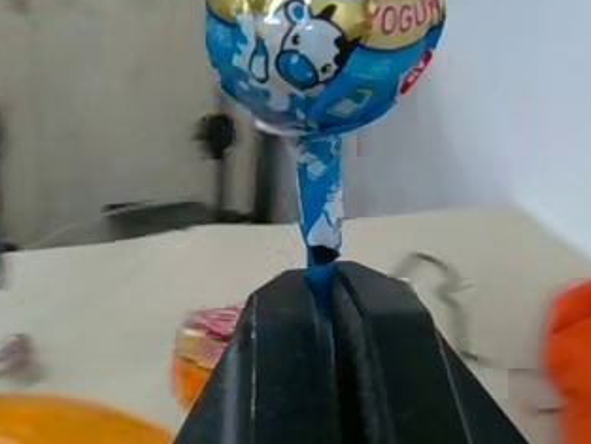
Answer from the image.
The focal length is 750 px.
If you measured straight from the blue lollipop seen at (325, 6) to the point at (369, 310) with a ruler, what would you get? [centimeters]
3.9 cm

Please report how much more distance separates the camera from the point at (329, 129) than from the point at (418, 352). [centimeters]
2.3 cm

From the camera's viewpoint, is the point at (44, 367) closer in than the blue lollipop seen at (325, 6)?
No

Need to know if the point at (454, 443) is further from the camera than the point at (68, 405).
No

